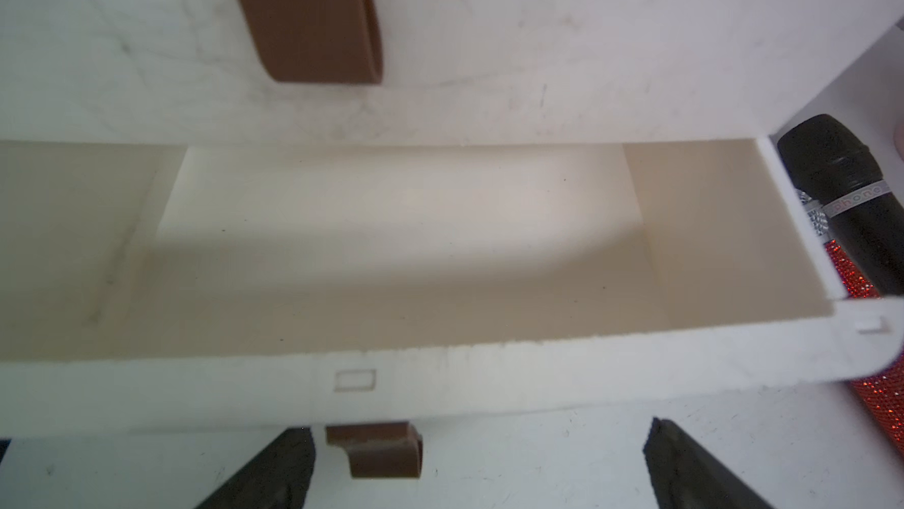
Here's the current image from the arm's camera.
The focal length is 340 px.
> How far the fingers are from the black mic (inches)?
12.7
